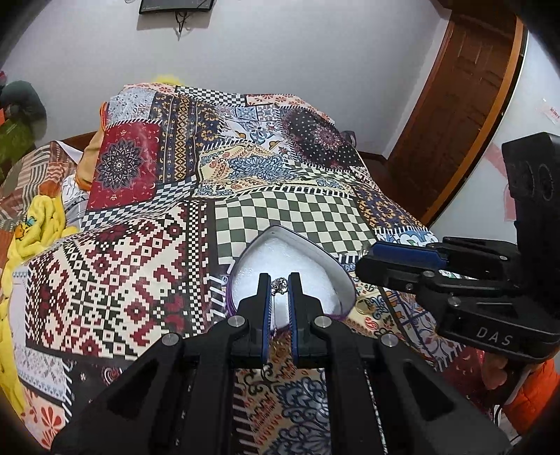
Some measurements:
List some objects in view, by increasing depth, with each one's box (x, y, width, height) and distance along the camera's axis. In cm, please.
- patchwork blanket: [10, 84, 468, 370]; 39.3 cm
- yellow cloth: [154, 75, 29, 11]; 91.5 cm

